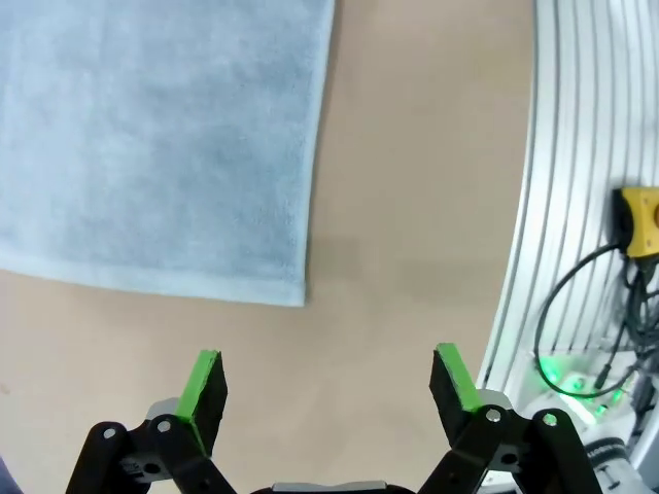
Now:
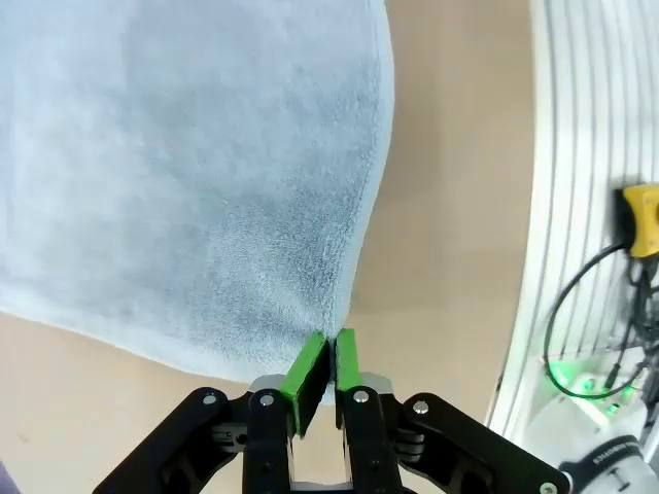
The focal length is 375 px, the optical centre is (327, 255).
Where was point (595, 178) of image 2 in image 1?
[594, 176]
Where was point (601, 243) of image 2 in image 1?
[598, 241]
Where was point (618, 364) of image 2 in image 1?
[609, 365]
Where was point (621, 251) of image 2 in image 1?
[617, 251]
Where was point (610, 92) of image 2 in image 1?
[613, 94]
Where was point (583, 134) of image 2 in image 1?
[584, 132]
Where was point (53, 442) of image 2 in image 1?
[40, 392]
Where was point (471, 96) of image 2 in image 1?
[468, 73]
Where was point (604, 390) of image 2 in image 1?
[594, 390]
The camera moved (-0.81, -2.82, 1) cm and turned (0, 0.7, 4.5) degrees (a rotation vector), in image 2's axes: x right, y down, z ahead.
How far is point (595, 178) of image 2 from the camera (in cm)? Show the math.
Match in image 1: (594, 176)
Lens distortion: too large to triangulate
Estimated depth ≈ 35.1 cm
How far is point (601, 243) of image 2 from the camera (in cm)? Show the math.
Match in image 1: (598, 241)
Lens distortion: too large to triangulate
Estimated depth ≈ 37.2 cm
